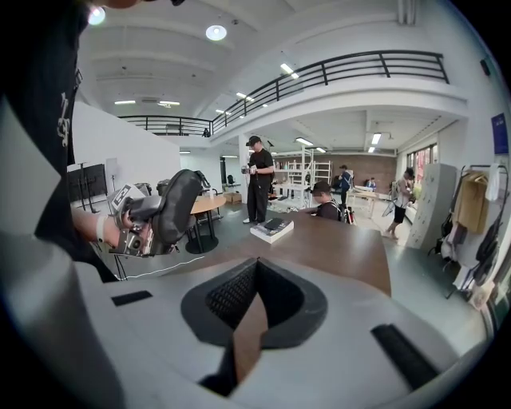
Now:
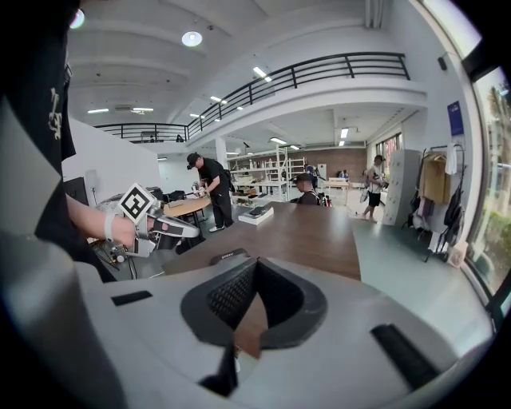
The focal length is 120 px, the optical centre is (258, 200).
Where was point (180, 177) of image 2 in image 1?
[202, 171]
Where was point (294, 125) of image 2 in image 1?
[322, 126]
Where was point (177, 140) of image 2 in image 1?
[204, 134]
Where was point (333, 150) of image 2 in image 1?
[361, 156]
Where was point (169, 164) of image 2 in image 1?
[192, 157]
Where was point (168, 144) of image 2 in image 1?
[192, 138]
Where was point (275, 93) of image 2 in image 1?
[302, 90]
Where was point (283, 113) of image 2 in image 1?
[312, 112]
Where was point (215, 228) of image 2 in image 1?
[230, 226]
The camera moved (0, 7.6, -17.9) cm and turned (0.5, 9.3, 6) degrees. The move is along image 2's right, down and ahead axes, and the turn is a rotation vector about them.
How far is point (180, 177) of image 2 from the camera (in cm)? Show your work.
In image 1: (202, 171)
Lens distortion: too large to triangulate
Depth ≈ 598.6 cm
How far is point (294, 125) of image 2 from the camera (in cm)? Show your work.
In image 1: (322, 126)
Lens distortion: too large to triangulate
Depth ≈ 386.1 cm
